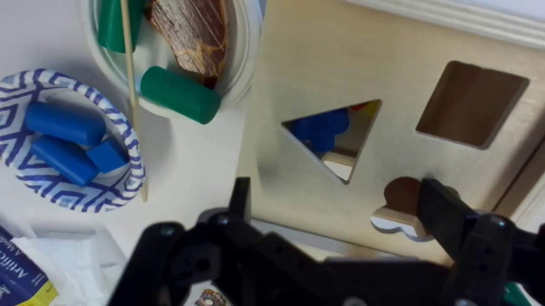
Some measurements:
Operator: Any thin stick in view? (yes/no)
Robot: Yes.
